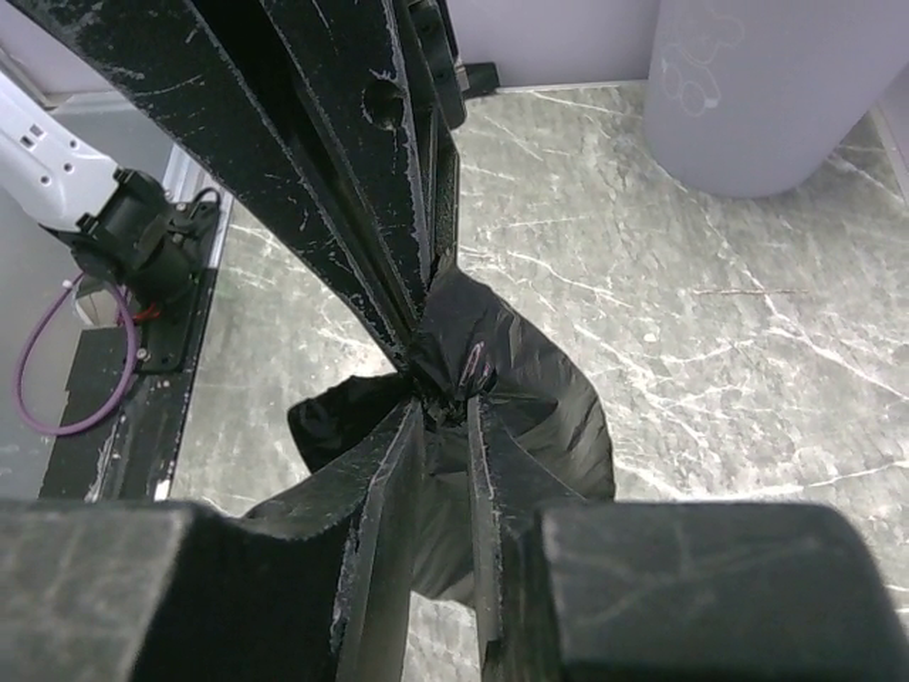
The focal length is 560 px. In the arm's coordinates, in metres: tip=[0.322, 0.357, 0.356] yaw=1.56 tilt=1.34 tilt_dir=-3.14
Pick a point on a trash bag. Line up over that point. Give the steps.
Trash bag: at (475, 347)
Spot straight below the gripper: (444, 407)
Gap right in the image ≈ 0.009 m
Gap up in the image ≈ 0.014 m
Image right, in the arm's axes = (cos(yaw), sin(yaw)) = (cos(1.56), sin(1.56)) = (0.011, 1.000)
Image up, in the arm's axes = (-sin(yaw), cos(yaw)) = (-1.000, 0.011)
Move = gap right × image right + gap up × image up = 0.009 × (0.011, 1.000) + 0.014 × (-1.000, 0.011) = (-0.014, 0.009) m
Target = tip + move = (0.322, 0.357) + (-0.014, 0.009) = (0.308, 0.366) m
Length of the move = √((-0.014)² + 0.009²) = 0.017 m
Already lined up (within 0.02 m)? 0.017 < 0.02, so yes
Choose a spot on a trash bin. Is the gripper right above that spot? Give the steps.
Trash bin: at (759, 85)
Spot straight below the gripper: (444, 407)
Gap right in the image ≈ 0.229 m
Gap up in the image ≈ 0.332 m
Image right, in the arm's axes = (cos(yaw), sin(yaw)) = (cos(1.56), sin(1.56)) = (0.011, 1.000)
Image up, in the arm's axes = (-sin(yaw), cos(yaw)) = (-1.000, 0.011)
Move = gap right × image right + gap up × image up = 0.229 × (0.011, 1.000) + 0.332 × (-1.000, 0.011) = (-0.329, 0.233) m
Target = tip + move = (0.322, 0.357) + (-0.329, 0.233) = (-0.007, 0.590) m
Length of the move = √((-0.329)² + 0.233²) = 0.403 m
Lined up (within 0.02 m)? 0.403 ≥ 0.02, so no
